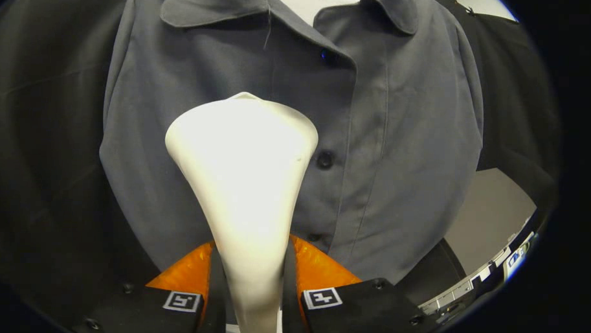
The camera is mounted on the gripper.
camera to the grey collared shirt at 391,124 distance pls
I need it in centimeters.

18.1 cm

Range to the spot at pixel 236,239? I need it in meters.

0.103 m

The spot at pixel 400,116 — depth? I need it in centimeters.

18.2 cm

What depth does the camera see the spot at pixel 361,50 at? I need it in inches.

6.3 in

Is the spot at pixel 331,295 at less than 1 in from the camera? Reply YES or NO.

NO

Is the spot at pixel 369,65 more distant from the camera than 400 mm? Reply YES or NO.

NO

